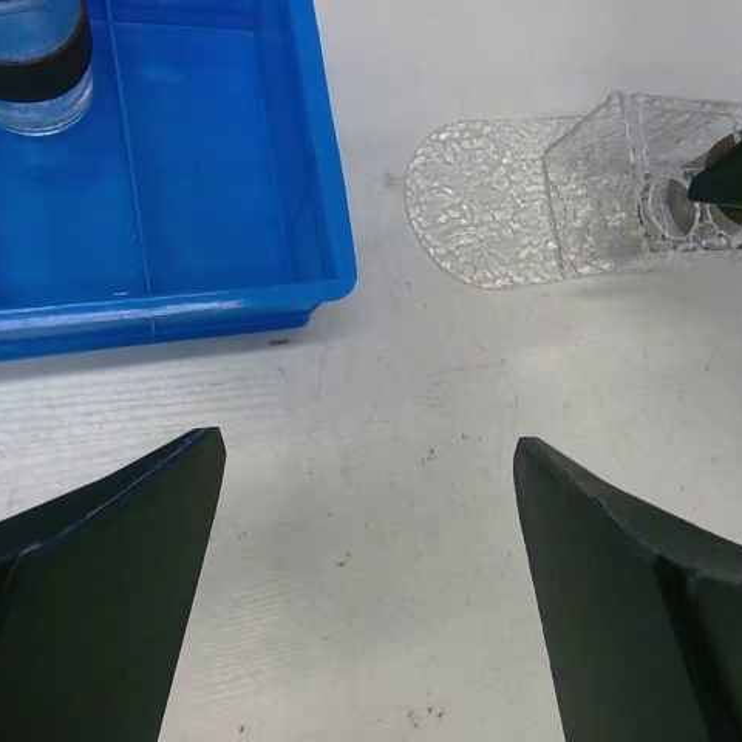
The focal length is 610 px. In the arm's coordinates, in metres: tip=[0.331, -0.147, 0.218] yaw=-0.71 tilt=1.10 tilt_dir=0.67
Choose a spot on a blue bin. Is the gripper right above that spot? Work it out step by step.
Blue bin: pixel (336, 203)
Where the gripper would land: (254, 470)
Error right in the image ≈ 0.021 m
Error up in the image ≈ 0.122 m
Image right, in the arm's axes = (cos(yaw), sin(yaw)) = (cos(-0.71), sin(-0.71)) = (0.758, -0.652)
Image up, in the arm's axes = (-sin(yaw), cos(yaw)) = (0.652, 0.758)
Move = error right · image right + error up · image up = 0.021 · (0.758, -0.652) + 0.122 · (0.652, 0.758) = (0.095, 0.079) m
New position = tip + move = (0.331, -0.147) + (0.095, 0.079) = (0.426, -0.068) m
Distance to move = √(0.095² + 0.079²) = 0.124 m
Lined up (within 0.02 m)? 0.124 ≥ 0.02, so no
